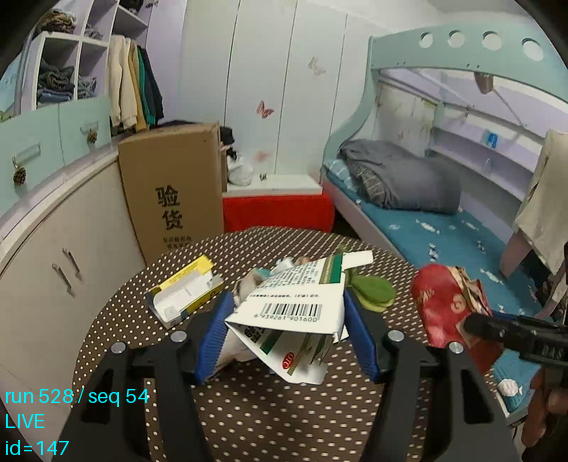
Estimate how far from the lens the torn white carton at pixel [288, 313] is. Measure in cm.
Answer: 9.8
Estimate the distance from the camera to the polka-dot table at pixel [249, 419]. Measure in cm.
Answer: 15.0
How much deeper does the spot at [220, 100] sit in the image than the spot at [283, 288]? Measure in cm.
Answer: 113.3
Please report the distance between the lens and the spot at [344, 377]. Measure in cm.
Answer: 19.4
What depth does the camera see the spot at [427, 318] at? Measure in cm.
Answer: 15.1
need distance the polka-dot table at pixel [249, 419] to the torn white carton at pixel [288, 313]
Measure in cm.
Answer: 14.9
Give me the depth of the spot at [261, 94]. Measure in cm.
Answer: 129.2
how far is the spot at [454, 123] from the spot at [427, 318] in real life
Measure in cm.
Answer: 223.9
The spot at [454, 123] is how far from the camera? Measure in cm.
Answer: 138.4
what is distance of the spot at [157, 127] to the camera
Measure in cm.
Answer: 98.2
